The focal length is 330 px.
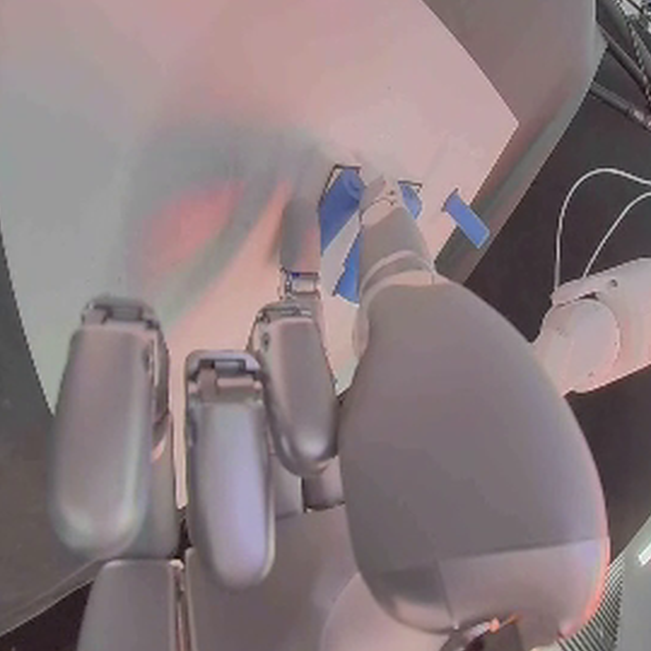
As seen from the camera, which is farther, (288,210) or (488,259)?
(488,259)

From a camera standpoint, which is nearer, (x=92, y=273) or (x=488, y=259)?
(x=92, y=273)

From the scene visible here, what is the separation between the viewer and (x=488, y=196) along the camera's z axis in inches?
15.31

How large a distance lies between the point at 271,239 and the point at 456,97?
0.463ft

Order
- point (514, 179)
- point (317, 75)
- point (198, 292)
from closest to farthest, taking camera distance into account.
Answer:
point (317, 75) < point (198, 292) < point (514, 179)

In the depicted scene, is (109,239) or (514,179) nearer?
(109,239)

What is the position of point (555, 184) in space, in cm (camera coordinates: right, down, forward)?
(51.4, -25.4, 59.0)

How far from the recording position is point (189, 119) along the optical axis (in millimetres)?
87

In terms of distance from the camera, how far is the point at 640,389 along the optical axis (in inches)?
25.30

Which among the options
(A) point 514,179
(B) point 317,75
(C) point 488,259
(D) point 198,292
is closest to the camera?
(B) point 317,75

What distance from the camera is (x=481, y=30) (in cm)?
15.0

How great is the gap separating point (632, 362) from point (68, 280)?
495 millimetres

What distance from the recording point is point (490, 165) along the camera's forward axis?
30.3 cm

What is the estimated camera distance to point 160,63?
0.07m

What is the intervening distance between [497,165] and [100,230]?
387mm

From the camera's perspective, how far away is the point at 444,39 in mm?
138

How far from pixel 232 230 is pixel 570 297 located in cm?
39.3

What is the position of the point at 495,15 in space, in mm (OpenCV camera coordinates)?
(103, -155, 149)

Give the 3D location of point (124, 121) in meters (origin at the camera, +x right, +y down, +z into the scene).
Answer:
(-0.056, -0.044, 0.073)

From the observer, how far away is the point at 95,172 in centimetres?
7.5

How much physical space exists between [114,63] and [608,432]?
1.12 m

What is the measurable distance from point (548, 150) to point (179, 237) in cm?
68.9

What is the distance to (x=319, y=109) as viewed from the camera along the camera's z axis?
11.9cm
